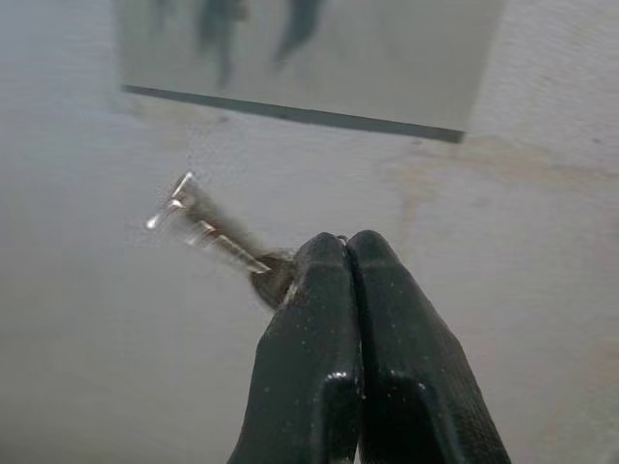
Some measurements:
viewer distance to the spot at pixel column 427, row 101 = 31.7 cm.
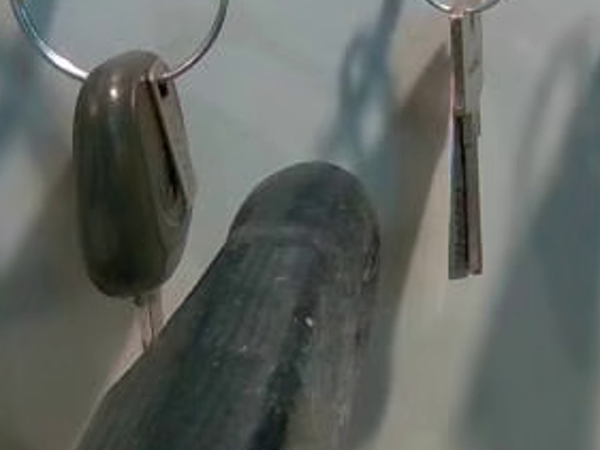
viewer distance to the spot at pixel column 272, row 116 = 15.4 cm.
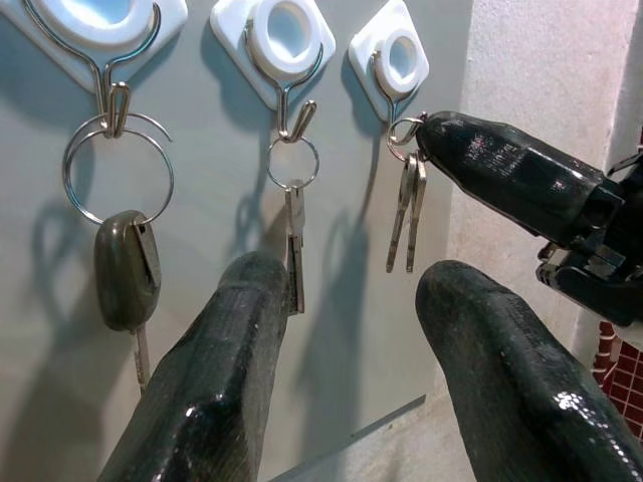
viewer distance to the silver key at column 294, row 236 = 15.3 cm.
